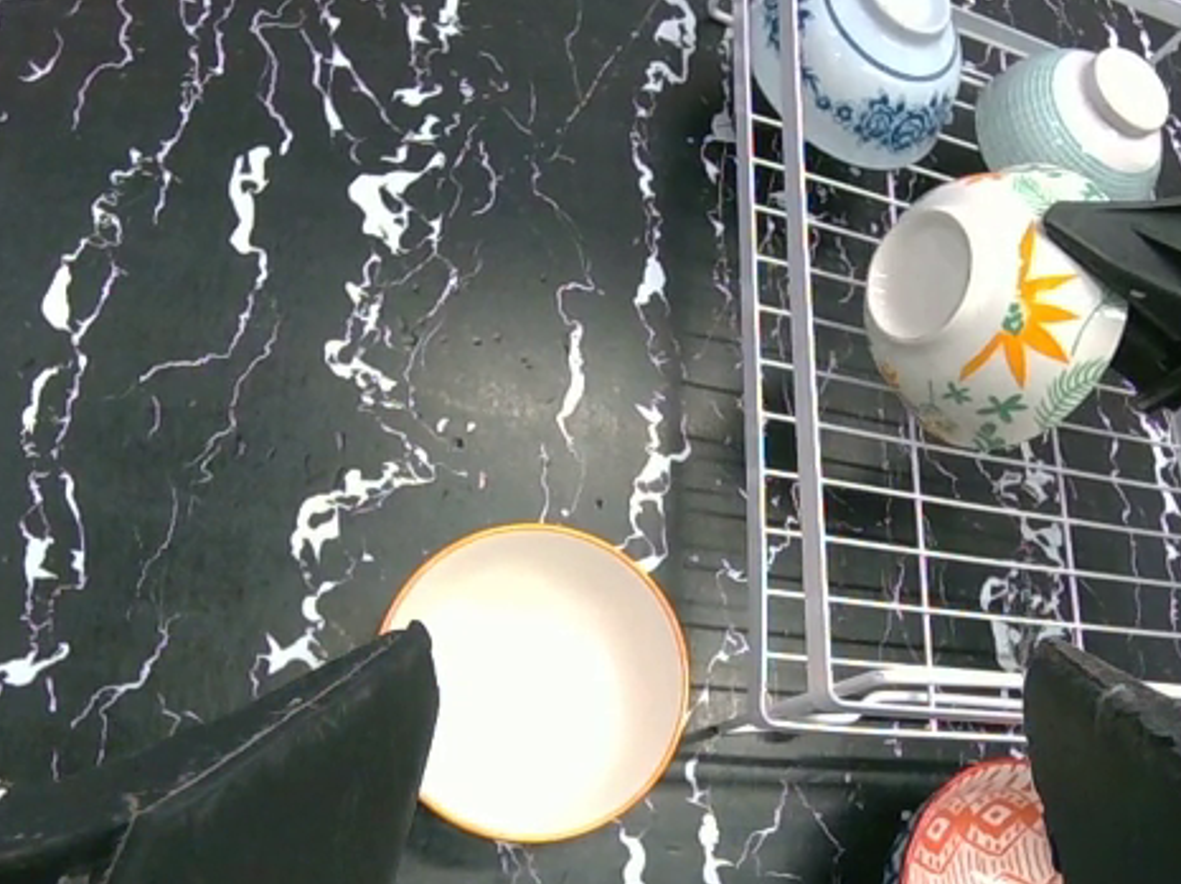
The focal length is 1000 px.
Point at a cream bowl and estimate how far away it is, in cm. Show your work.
Position in the image: (534, 679)
Edges: (510, 528), (578, 835)
Size in pixels = sqrt((578 - 510)^2 + (835 - 528)^2) = 314 px
True size: about 11.0 cm
Distance from the camera = focal length * true size / size in pixels = 1000 * 11.0 / 314 = 35.0 cm
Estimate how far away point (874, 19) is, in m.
0.45
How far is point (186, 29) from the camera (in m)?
0.42
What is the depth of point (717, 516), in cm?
45.4
